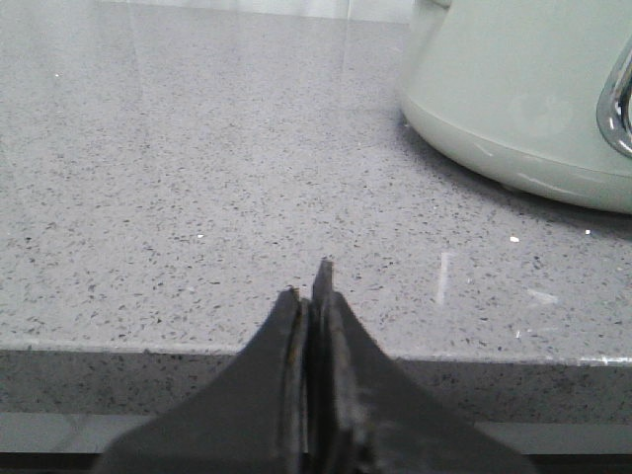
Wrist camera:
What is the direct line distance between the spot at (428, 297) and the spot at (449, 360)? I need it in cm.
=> 3.4 centimetres
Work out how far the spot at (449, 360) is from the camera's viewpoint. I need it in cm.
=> 18.0 centimetres
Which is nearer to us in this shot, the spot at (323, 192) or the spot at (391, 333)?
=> the spot at (391, 333)
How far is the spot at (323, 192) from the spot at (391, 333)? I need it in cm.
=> 11.1 centimetres
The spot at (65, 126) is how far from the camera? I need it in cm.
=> 33.3 centimetres
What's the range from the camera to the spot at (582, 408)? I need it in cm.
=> 19.2 centimetres
